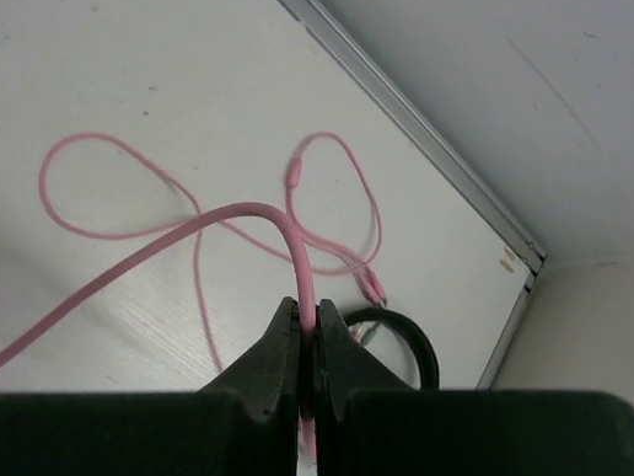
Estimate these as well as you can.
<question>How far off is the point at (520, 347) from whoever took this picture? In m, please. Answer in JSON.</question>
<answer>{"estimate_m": 0.726}</answer>
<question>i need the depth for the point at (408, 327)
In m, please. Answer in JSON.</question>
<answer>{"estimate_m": 0.567}</answer>
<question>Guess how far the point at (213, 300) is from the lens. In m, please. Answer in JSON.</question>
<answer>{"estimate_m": 0.488}</answer>
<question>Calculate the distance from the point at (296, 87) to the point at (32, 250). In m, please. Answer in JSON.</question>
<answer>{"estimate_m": 0.319}</answer>
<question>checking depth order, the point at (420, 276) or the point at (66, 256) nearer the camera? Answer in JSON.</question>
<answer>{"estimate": "point at (66, 256)"}</answer>
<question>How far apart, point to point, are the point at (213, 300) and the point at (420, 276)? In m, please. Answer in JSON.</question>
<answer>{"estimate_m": 0.270}</answer>
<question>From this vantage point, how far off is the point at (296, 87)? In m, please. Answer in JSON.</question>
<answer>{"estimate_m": 0.549}</answer>
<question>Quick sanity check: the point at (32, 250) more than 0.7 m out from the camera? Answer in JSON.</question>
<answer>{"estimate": false}</answer>
